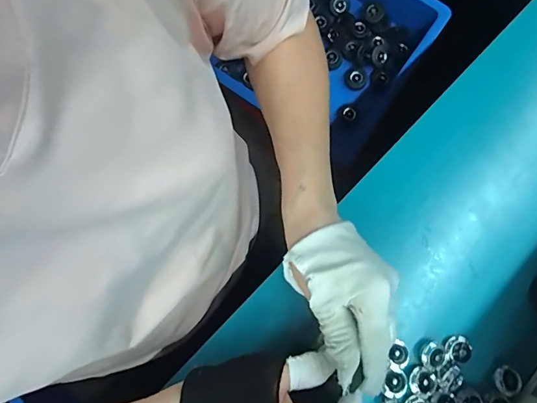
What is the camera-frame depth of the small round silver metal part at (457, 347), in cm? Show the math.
Opposite edges: (443, 346), (472, 346)
True span across the view ≈ 2.6 cm
Span in pixels = 472 - 443 = 29 px
Focal length ≈ 400 px
Distance = focal length * true span / span in pixels = 400 * 2.6 / 29 = 35.9 cm
